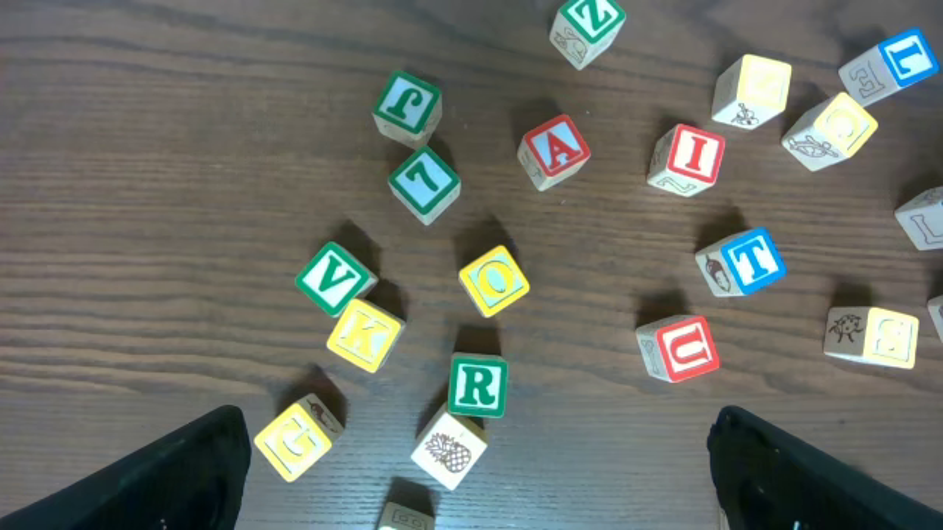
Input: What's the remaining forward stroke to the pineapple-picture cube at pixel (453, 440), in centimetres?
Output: approx. 11.3 cm
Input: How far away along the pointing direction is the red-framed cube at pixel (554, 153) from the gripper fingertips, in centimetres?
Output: approx. 19.8 cm
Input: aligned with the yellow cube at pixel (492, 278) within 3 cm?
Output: no
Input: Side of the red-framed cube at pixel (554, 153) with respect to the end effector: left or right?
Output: right
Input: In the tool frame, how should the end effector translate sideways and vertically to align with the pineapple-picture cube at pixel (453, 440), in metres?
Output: left by 0.011 m / down by 0.120 m
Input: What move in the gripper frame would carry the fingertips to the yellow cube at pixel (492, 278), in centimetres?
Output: right by 1.0 cm / down by 4.8 cm / forward by 15.9 cm
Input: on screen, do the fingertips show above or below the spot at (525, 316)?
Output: below
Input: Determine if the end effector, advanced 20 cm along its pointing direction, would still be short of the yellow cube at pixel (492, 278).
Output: no
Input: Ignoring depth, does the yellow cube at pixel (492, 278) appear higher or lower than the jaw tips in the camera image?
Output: higher
